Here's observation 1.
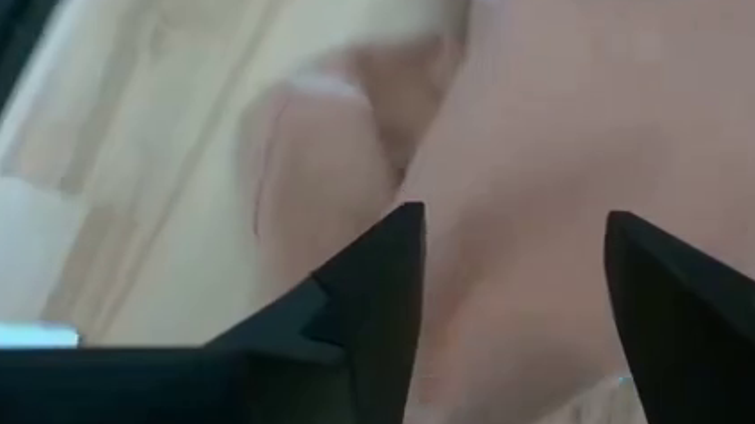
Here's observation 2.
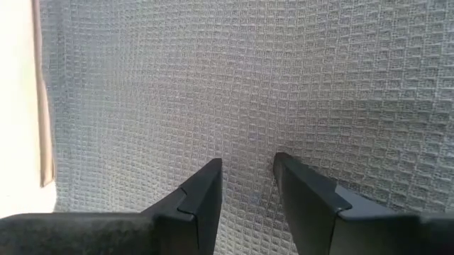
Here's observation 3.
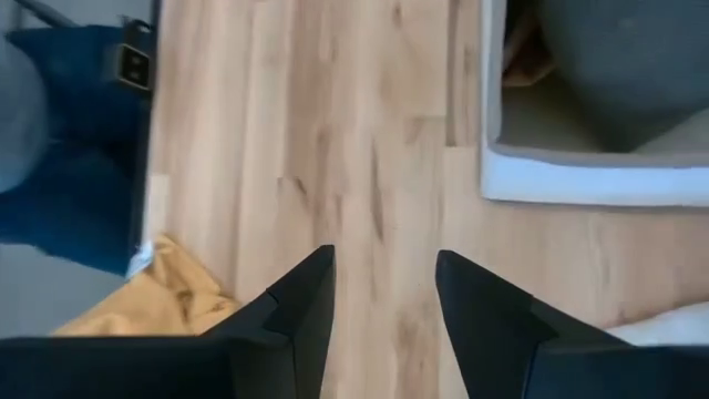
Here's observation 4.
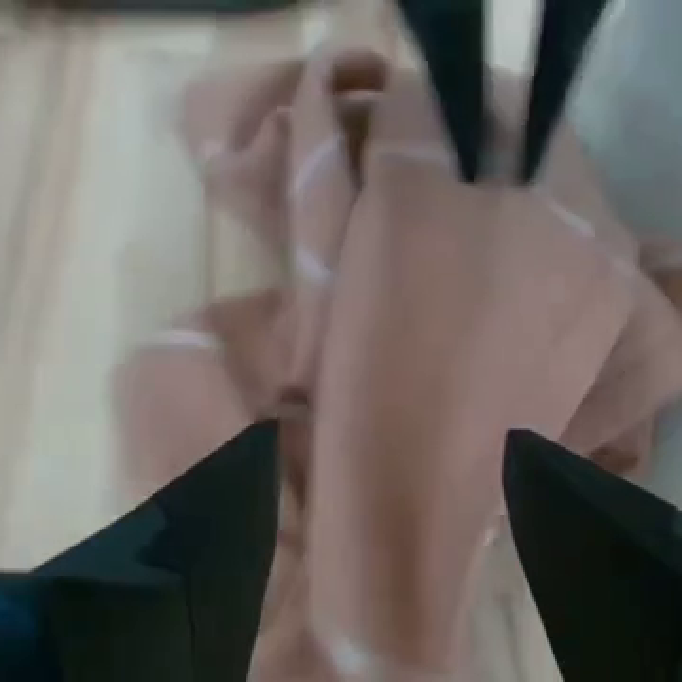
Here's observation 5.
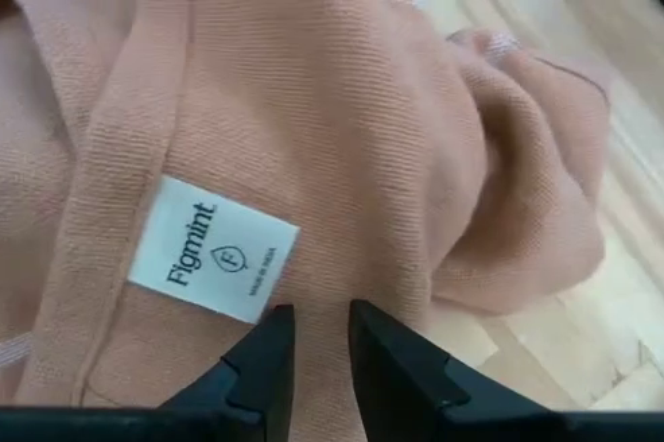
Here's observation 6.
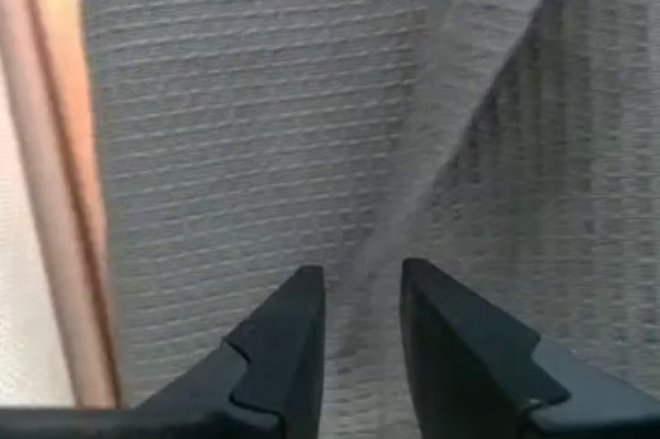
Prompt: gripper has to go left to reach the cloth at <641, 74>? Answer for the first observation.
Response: No.

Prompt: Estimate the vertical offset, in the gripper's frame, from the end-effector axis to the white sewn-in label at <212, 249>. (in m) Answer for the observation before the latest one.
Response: 0.019 metres up.

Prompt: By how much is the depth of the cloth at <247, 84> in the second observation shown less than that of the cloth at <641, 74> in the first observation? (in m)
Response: 0.057 metres.

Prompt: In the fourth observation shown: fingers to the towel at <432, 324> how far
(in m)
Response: 0.108 metres.

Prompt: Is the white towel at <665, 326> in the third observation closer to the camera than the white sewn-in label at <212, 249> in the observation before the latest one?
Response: No.

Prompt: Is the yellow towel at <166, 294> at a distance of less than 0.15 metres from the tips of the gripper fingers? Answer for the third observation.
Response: No.

